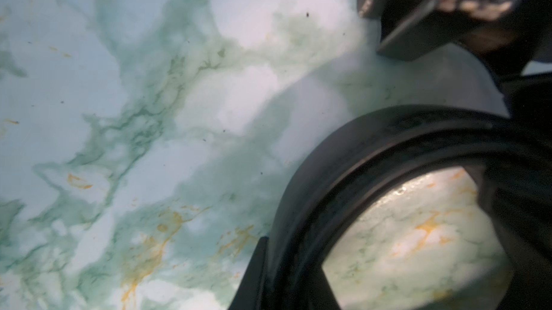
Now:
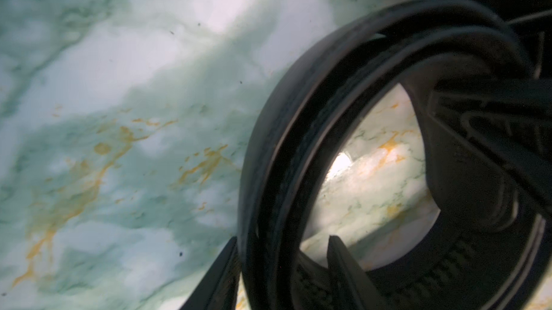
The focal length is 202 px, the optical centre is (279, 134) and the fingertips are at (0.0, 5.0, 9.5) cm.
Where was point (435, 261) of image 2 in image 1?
out of view
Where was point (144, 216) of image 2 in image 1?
[193, 279]
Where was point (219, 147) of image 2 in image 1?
[247, 227]
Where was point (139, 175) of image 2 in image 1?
[188, 248]
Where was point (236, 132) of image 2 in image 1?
[260, 215]
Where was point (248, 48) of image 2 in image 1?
[265, 144]
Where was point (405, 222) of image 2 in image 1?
out of view
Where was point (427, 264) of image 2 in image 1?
out of view
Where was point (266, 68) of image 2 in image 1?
[283, 159]
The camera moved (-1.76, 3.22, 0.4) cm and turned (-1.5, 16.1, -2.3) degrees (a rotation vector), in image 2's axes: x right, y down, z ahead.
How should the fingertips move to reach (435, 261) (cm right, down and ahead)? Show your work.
In image 1: out of view, so can't triangulate
Depth by eye: about 11.1 cm
Right of the camera: about 8.6 cm
Down from the camera: about 6.6 cm
From the fingertips = (right, down, depth) - fingertips = (8.6, 6.6, 11.1) - (0.0, 5.0, 9.5) = (8.6, 1.6, 1.6) cm
Between the fingers? no
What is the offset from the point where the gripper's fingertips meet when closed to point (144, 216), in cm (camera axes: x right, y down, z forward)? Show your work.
In image 1: (193, 279)
Lens distortion: small
With the camera's turn undone = (193, 279) rotated by (1.5, -16.1, 2.3) degrees = (110, 292)
Shift in y = 292 - 216 = 76 px
Pixels from centre = 292 - 134 = 158 px
Depth = (focal length * move down - pixels from centre * move ahead) / shift = (202 * 3.22 - 158 * 0.4) / 76 = (650.44 - 63.2) / 76 = 587.24 / 76 = 7.7 cm
Right of the camera = (x - centre x) * depth / focal length = (144 - 279) * 7.7 / 202 = -5.1 cm
Down from the camera = (y - centre y) * depth / focal length = (216 - 134) * 7.7 / 202 = 3.1 cm
From the fingertips = (right, down, depth) - fingertips = (-5.1, 3.1, 7.7) - (0.0, 5.0, 9.5) = (-5.1, -1.9, -1.8) cm
Between the fingers? no
